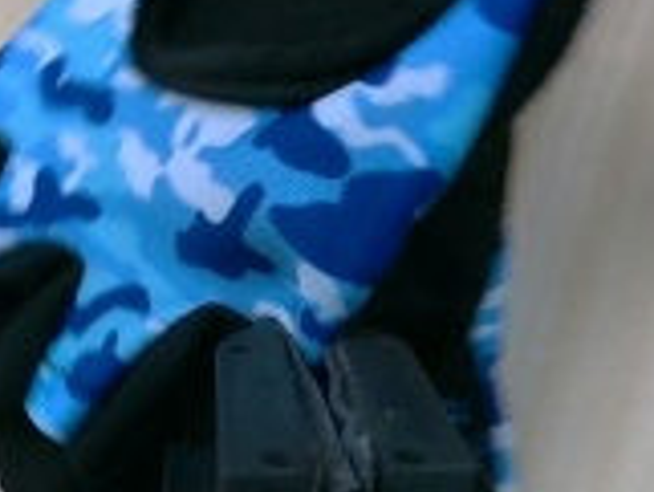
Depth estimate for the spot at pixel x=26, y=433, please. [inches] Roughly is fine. It's 5 inches away.
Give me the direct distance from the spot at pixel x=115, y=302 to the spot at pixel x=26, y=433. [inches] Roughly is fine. That's roughly 1 inch.
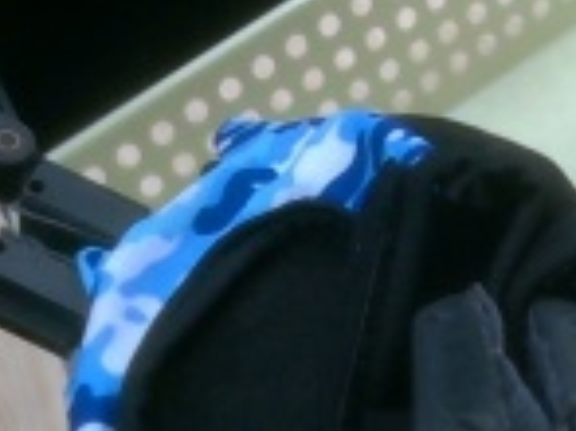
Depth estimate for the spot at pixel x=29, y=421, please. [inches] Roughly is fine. It's 14 inches away.
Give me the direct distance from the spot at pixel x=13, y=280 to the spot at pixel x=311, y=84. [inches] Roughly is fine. That's roughly 8 inches.
